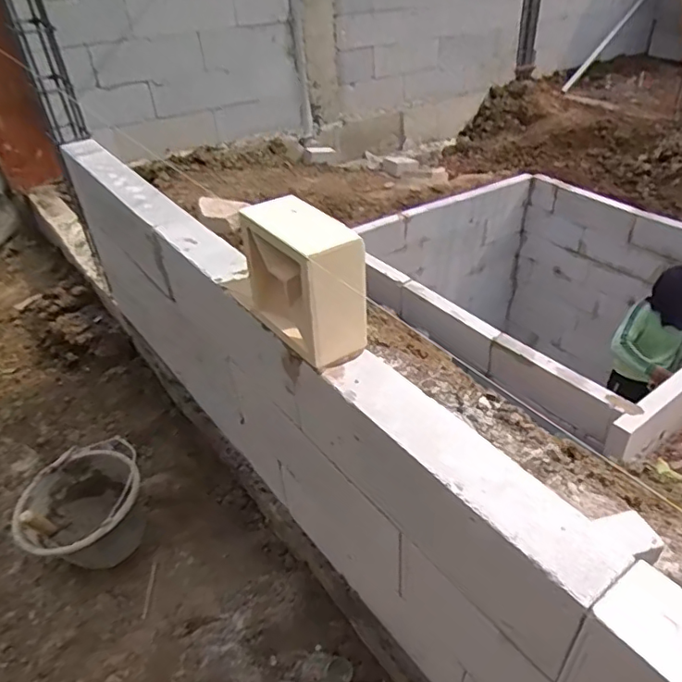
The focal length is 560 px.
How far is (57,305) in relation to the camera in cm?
206.1

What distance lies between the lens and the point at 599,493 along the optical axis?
1.419m

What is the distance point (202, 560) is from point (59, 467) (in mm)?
403

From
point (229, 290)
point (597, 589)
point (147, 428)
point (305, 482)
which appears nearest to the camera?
point (597, 589)

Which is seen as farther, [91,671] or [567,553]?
[91,671]

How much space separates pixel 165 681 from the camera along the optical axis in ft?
3.927

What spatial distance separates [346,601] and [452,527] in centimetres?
53.0

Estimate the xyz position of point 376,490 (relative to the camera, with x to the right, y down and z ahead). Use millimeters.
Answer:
(57, 237, 867)

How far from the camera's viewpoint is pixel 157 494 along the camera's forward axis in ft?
5.101

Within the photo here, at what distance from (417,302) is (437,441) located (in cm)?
168.8

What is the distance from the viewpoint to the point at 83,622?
1.332 meters

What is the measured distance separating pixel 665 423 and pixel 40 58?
218.9 cm

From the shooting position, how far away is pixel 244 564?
1.409 meters

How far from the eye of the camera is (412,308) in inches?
94.76

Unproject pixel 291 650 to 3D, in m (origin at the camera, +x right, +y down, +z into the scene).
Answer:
(-0.109, 0.689, 1.222)

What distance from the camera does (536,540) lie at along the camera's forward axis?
0.618 m

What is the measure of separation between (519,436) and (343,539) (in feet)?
2.077

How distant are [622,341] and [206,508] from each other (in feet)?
6.917

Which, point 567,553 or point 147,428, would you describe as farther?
point 147,428

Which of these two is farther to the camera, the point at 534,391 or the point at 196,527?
the point at 534,391

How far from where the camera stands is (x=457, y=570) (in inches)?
29.74

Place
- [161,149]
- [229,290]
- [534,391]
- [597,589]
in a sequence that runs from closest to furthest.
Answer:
1. [597,589]
2. [229,290]
3. [534,391]
4. [161,149]

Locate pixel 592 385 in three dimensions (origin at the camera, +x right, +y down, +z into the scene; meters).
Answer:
(0.906, 0.162, 1.942)
